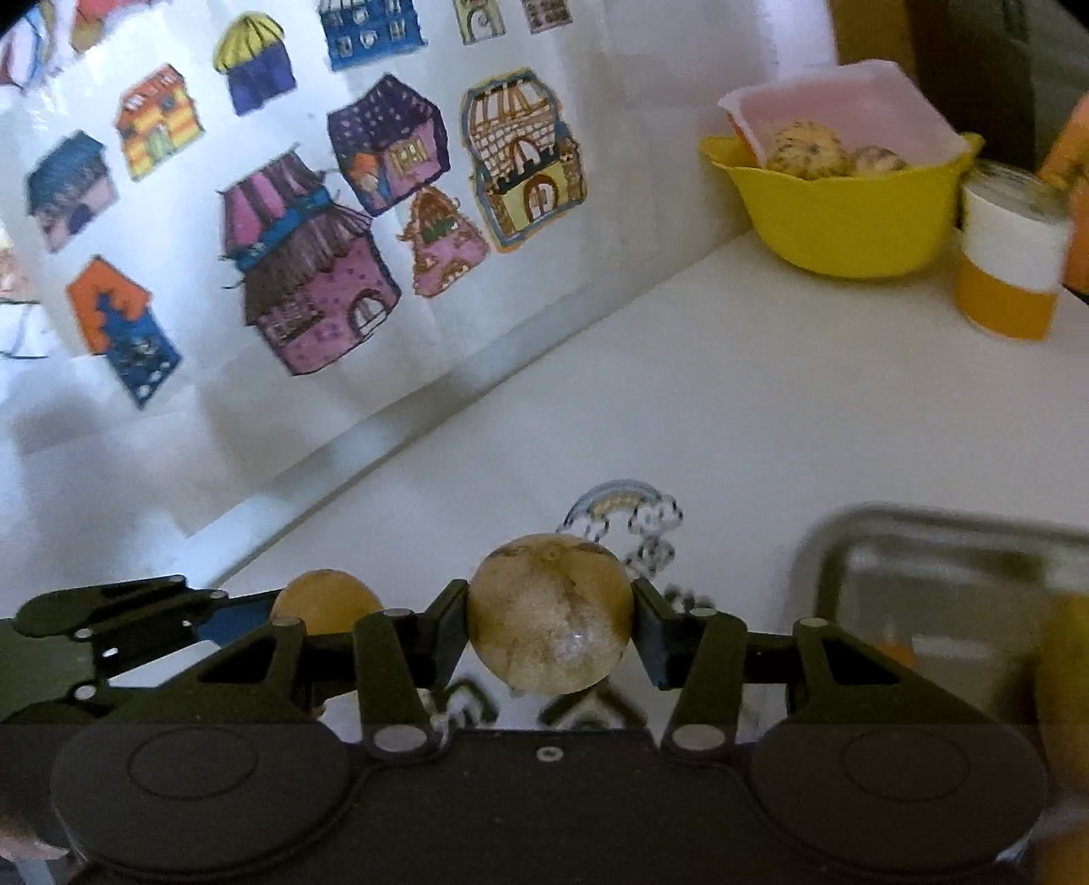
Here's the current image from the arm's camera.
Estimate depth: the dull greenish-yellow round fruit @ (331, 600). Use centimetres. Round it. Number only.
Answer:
16
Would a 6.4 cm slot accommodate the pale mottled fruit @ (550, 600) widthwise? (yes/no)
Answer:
Yes
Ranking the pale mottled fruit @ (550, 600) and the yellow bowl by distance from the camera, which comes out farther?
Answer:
yellow bowl
